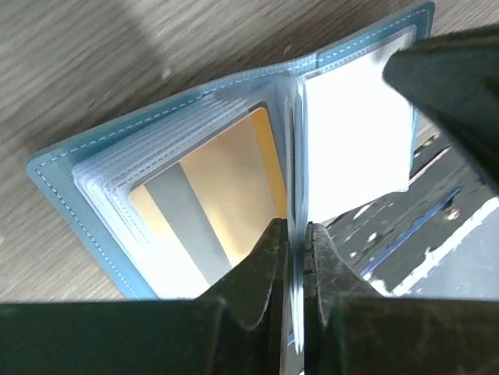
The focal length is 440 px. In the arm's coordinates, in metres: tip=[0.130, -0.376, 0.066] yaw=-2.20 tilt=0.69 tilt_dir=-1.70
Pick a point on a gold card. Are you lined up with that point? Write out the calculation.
Gold card: pixel (208, 204)
Where the gripper would land if lowered vertically: (243, 182)
Offset right in the picture ≈ -0.016 m
Offset up in the picture ≈ -0.005 m
Picture right, in the arm's axes = (cos(yaw), sin(yaw)) = (cos(-2.20), sin(-2.20)) = (-0.589, -0.808)
Picture up, in the arm's axes = (-sin(yaw), cos(yaw)) = (0.808, -0.589)
Move = offset right × picture right + offset up × picture up = -0.016 × (-0.589, -0.808) + (-0.005) × (0.808, -0.589) = (0.005, 0.016) m
Goal = tip + move = (0.130, -0.376) + (0.005, 0.016) = (0.135, -0.360) m
Length of the move = √(0.005² + 0.016²) = 0.017 m
Lined up (within 0.02 m)? 0.017 < 0.02, so yes
